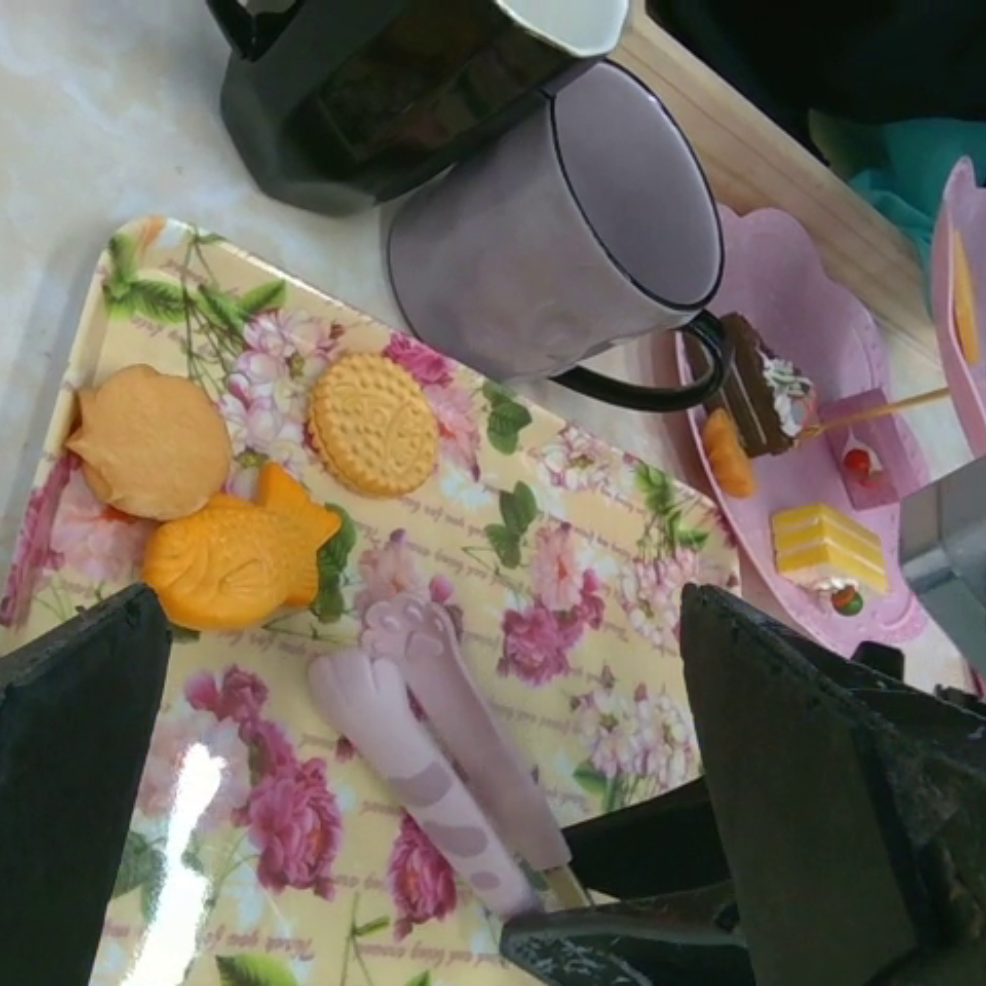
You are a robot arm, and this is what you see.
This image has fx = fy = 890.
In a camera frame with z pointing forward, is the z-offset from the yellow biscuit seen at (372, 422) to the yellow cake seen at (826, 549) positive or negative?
positive
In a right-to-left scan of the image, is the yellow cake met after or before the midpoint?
before
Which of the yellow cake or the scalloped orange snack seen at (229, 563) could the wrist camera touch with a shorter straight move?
the scalloped orange snack
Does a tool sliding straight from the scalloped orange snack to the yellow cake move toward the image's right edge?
yes
